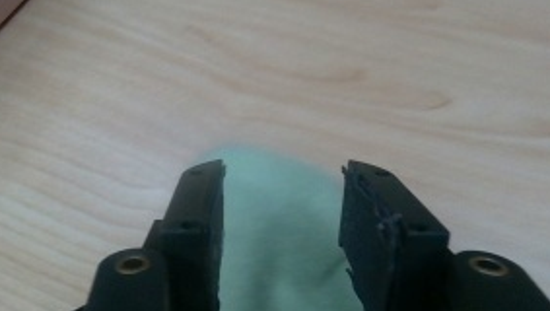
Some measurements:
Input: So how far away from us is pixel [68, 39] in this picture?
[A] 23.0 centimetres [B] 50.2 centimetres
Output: A
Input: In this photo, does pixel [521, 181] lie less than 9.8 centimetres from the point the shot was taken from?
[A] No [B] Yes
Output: A
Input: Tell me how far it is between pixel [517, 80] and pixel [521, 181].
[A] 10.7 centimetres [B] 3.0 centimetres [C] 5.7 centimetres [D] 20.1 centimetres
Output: C
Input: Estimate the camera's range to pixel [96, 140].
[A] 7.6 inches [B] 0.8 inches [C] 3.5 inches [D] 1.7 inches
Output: A
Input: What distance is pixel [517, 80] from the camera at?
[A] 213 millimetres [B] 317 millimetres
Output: A
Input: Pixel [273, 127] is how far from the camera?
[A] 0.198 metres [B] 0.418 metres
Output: A
